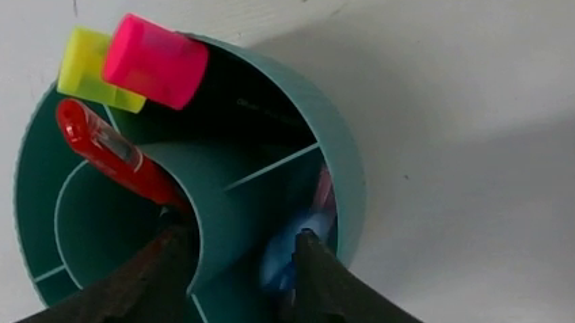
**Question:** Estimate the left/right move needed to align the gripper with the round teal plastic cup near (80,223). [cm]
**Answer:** left by 6.4

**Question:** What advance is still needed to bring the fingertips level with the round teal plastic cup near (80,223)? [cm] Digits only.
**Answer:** 3.6

